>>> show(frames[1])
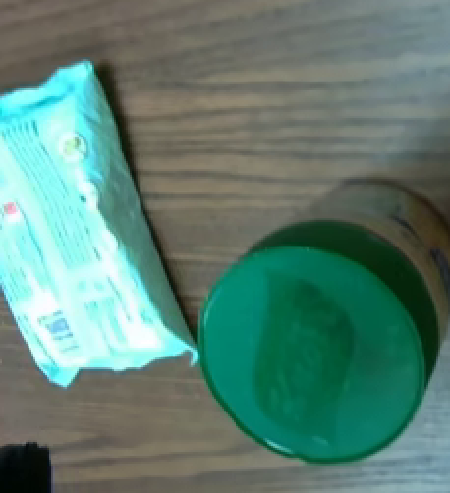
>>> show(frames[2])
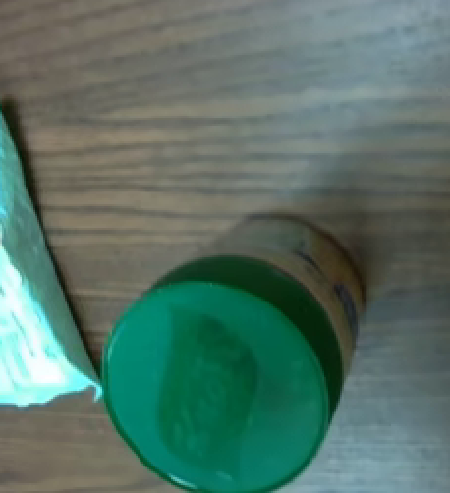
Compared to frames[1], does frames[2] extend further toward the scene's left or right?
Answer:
right
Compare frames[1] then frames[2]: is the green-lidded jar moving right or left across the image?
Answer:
left
